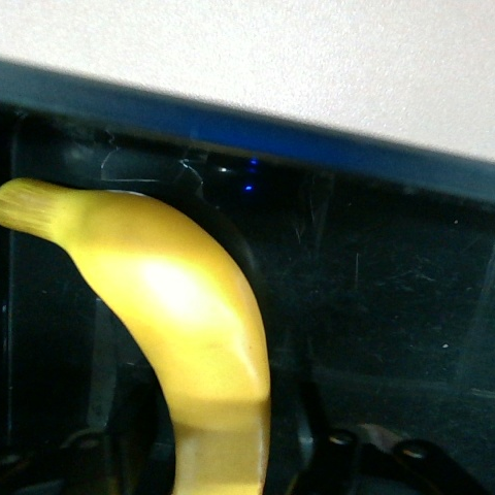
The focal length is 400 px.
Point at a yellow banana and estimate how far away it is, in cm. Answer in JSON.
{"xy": [167, 299], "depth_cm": 11.2}
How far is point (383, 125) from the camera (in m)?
0.134
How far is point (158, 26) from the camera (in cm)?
12.6
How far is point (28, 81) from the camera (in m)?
0.132
